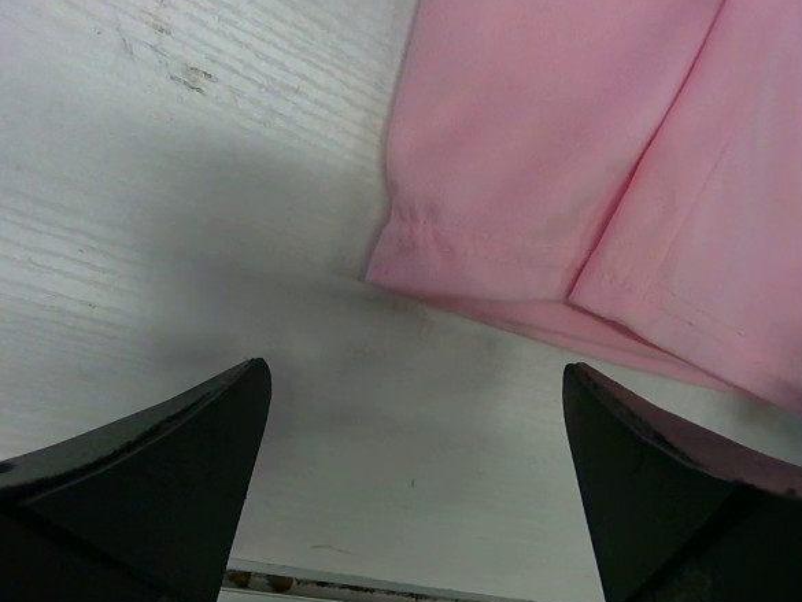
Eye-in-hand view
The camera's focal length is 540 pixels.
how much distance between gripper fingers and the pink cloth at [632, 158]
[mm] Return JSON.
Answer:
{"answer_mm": 103}
